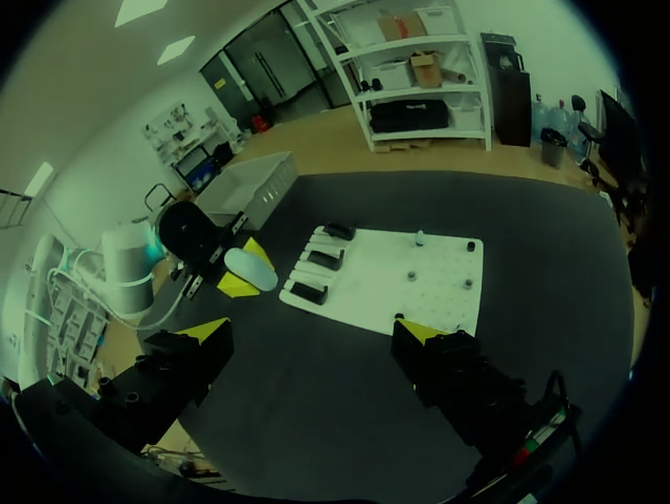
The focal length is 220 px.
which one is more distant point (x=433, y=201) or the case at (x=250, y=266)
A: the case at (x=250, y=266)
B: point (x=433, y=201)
B: point (x=433, y=201)

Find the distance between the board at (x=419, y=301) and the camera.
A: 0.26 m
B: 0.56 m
A: 0.26 m

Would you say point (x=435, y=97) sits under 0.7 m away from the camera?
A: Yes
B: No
B: No

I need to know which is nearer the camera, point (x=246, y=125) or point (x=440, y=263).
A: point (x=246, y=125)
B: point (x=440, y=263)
B: point (x=440, y=263)

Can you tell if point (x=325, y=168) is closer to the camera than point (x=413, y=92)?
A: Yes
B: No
B: No

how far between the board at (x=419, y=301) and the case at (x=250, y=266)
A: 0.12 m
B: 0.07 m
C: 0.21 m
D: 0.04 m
C: 0.21 m

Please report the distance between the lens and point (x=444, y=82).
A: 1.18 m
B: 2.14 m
A: 1.18 m

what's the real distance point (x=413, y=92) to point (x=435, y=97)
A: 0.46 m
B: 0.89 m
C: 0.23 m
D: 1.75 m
A: 0.46 m

